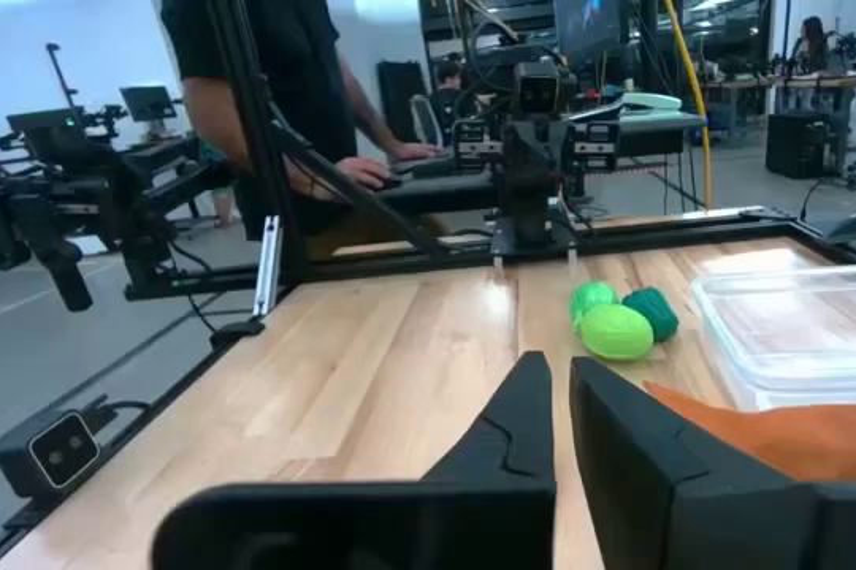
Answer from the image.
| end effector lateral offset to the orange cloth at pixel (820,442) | right: 15.3 centimetres |
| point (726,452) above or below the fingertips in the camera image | below |
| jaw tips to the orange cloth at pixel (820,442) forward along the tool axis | 12.3 centimetres |
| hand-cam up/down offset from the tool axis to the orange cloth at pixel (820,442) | down: 11.0 centimetres |
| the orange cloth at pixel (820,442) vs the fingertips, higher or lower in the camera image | lower |
